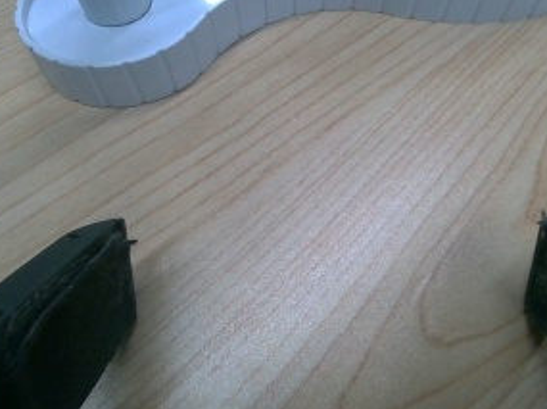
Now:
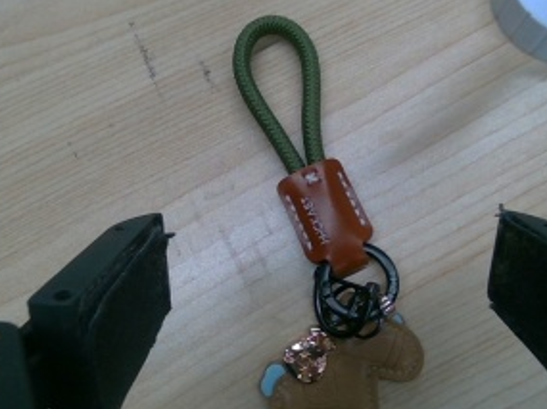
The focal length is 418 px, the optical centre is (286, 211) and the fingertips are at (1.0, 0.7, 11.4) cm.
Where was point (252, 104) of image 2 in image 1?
out of view
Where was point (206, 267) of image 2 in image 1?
out of view
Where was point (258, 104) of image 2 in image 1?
out of view
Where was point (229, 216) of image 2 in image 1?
out of view
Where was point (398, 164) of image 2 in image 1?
out of view
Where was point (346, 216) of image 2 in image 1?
out of view
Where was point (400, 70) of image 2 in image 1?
out of view
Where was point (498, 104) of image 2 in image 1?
[28, 168]
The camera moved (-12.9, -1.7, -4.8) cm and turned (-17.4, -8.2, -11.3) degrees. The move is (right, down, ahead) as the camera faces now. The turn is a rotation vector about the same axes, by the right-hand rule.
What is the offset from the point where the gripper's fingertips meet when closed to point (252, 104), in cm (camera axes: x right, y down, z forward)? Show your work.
Match in image 1: out of view, so can't triangulate
Depth ≈ 16.0 cm
Right of the camera = (x - centre x) * depth / focal length = (252 - 286) * 16.0 / 418 = -1.3 cm
Down from the camera = (y - centre y) * depth / focal length = (104 - 211) * 16.0 / 418 = -4.1 cm
Offset = (right, down, depth) - fingertips = (-1.3, -4.1, 16.0) - (1.0, 0.7, 11.4) = (-2.3, -4.8, 4.6) cm
If I closed now, would that point be between the fingertips? no
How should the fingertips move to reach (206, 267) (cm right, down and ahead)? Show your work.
Match in image 1: out of view, so can't triangulate
Depth ≈ 15.8 cm
Right of the camera = (x - centre x) * depth / focal length = (206 - 286) * 15.8 / 418 = -3.0 cm
Down from the camera = (y - centre y) * depth / focal length = (267 - 211) * 15.8 / 418 = 2.1 cm
Offset = (right, down, depth) - fingertips = (-3.0, 2.1, 15.8) - (1.0, 0.7, 11.4) = (-4.0, 1.4, 4.4) cm
If I closed now, would that point be between the fingertips? no
